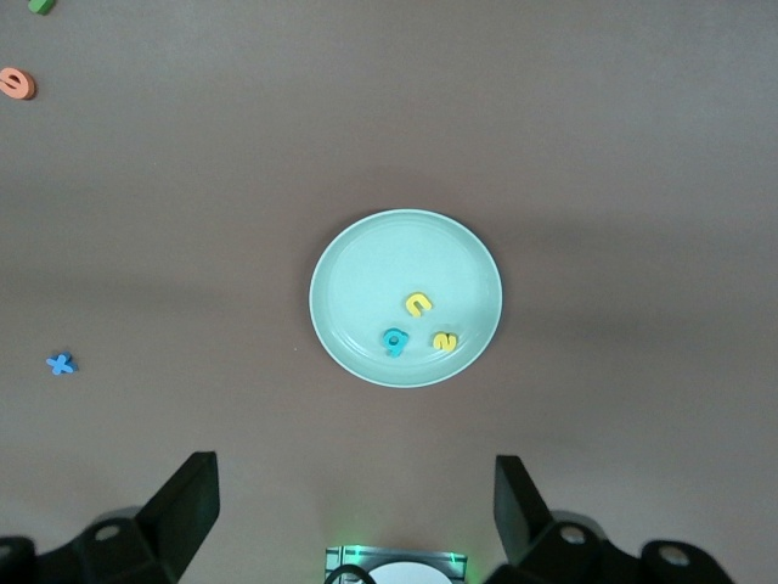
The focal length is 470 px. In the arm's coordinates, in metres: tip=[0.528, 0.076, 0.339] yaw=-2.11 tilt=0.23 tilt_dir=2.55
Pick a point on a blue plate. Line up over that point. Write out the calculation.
Blue plate: pixel (393, 256)
Going straight down, the gripper lands at: (381, 240)
Offset right in the image ≈ 0.012 m
Offset up in the image ≈ -0.017 m
Image right, in the arm's axes = (cos(yaw), sin(yaw)) = (cos(-2.11), sin(-2.11)) = (-0.513, -0.858)
Image up, in the arm's axes = (-sin(yaw), cos(yaw)) = (0.858, -0.513)
Move = offset right × image right + offset up × image up = 0.012 × (-0.513, -0.858) + (-0.017) × (0.858, -0.513) = (-0.021, -0.002) m
New position = tip + move = (0.528, 0.076) + (-0.021, -0.002) = (0.507, 0.074) m
Length of the move = √((-0.021)² + (-0.002)²) = 0.021 m
Lined up before moving (within 0.02 m)? 0.021 ≥ 0.02, so no
